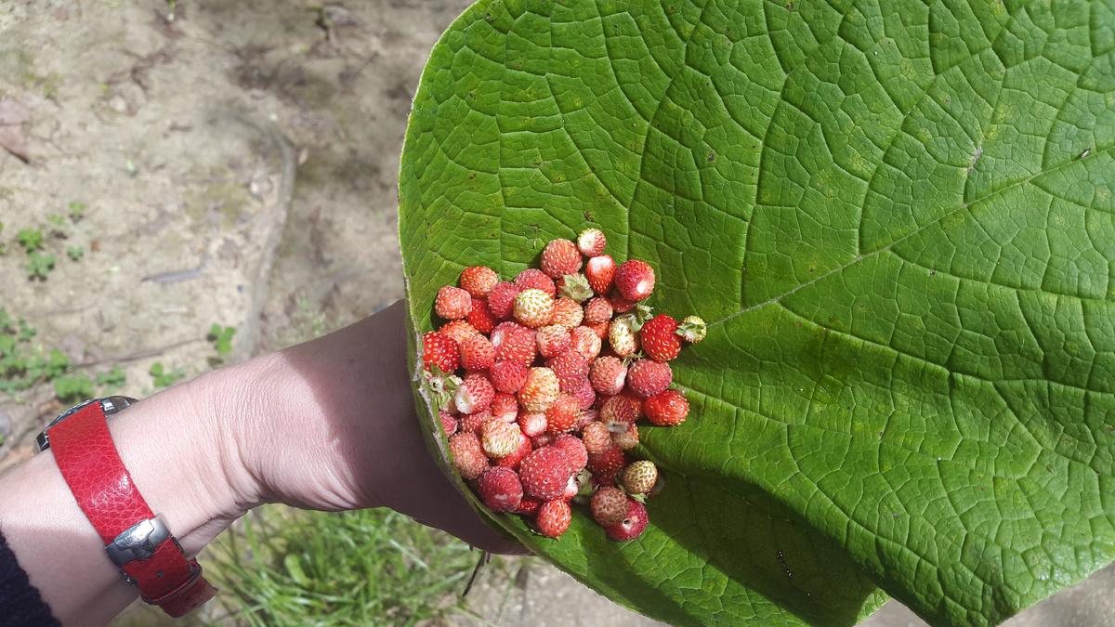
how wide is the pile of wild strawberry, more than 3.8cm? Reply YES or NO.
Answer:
YES
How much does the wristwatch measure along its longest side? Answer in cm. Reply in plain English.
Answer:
Around 6.6cm long.
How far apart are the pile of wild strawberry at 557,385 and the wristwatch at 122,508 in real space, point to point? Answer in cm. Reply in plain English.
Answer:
It comes to 12.9cm.
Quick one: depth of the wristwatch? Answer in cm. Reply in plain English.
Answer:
I'd say 23.0cm.
